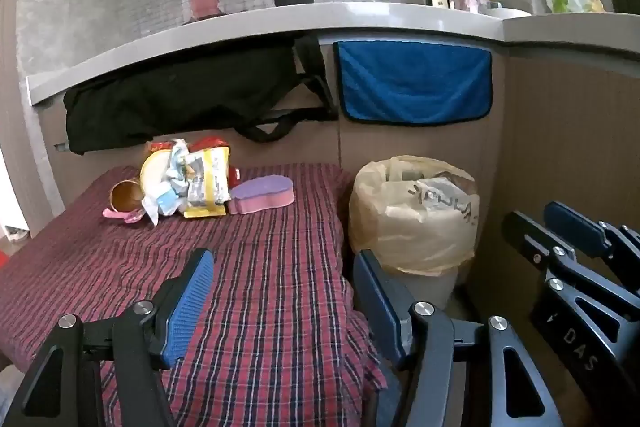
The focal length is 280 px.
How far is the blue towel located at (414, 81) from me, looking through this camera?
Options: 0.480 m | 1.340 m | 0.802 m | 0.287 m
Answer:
0.480 m
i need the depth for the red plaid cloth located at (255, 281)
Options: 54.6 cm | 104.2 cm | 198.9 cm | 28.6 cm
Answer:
28.6 cm
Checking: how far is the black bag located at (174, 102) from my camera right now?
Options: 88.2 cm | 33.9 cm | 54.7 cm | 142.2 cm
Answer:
54.7 cm
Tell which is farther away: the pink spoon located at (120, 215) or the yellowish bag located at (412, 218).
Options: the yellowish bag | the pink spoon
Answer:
the pink spoon
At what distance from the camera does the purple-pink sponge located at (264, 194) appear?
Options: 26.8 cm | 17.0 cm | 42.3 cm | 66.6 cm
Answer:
42.3 cm
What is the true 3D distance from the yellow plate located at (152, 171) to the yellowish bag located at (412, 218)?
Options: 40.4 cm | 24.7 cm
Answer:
40.4 cm
